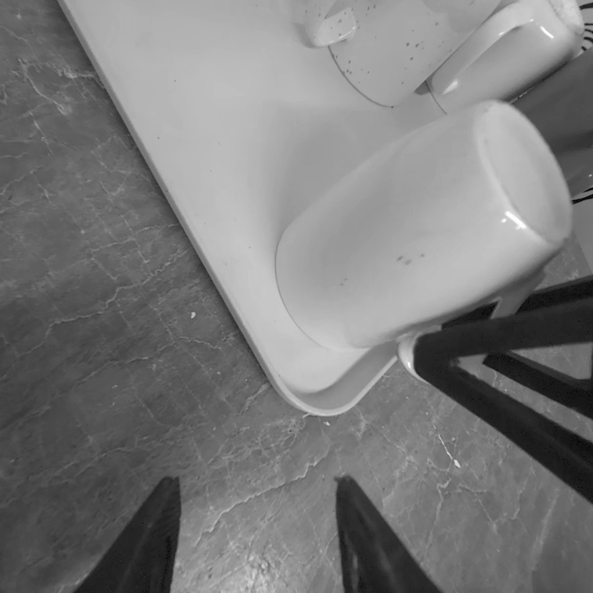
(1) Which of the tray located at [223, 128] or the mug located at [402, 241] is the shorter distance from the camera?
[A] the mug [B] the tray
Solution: [A] the mug
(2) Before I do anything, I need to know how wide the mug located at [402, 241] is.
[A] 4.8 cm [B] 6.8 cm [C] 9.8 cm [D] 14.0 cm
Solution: [B] 6.8 cm
